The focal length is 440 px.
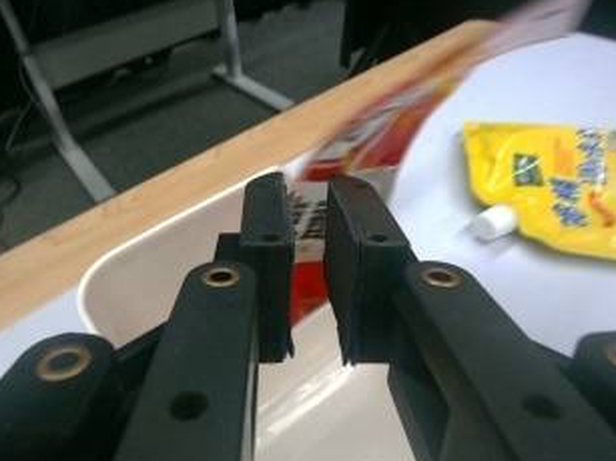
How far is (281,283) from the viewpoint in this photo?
8.7 centimetres

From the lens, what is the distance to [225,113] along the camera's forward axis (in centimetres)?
174.0

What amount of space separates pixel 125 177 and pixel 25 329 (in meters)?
1.29

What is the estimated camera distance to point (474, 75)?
0.50m

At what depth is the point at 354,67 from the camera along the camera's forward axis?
5.382 ft

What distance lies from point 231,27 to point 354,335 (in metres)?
1.90

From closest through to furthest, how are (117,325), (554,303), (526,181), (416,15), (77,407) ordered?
(77,407)
(117,325)
(554,303)
(526,181)
(416,15)

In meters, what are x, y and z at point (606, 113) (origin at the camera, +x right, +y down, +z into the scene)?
(0.285, -0.112, 0.434)

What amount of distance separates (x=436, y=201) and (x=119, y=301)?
24.9 cm

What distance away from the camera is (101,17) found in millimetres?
1633

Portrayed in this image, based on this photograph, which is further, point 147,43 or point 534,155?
point 147,43

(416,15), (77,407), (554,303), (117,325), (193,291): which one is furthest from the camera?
(416,15)

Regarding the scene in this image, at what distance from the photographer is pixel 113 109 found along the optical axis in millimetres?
1785

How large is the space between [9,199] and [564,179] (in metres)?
1.58

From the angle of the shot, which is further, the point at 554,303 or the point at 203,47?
the point at 203,47

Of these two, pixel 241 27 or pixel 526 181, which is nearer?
pixel 526 181

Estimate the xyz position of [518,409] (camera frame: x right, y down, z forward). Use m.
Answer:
(0.024, 0.021, 0.052)

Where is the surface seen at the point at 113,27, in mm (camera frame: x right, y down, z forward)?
(-691, -722, 1492)

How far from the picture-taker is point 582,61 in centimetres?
51.5

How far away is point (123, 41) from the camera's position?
1.54 m

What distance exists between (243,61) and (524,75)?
1770mm

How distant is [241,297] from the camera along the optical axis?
0.07 metres

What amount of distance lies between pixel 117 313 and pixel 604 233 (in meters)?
0.31
